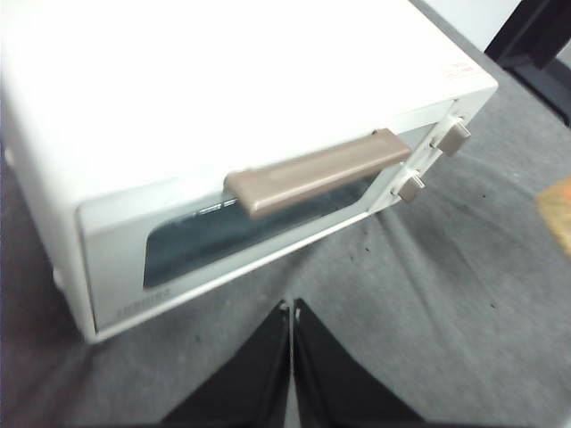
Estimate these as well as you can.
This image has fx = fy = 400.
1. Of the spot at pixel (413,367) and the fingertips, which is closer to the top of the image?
the fingertips
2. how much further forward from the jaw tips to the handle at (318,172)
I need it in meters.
0.120 m
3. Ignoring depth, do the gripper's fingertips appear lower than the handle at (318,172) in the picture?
yes
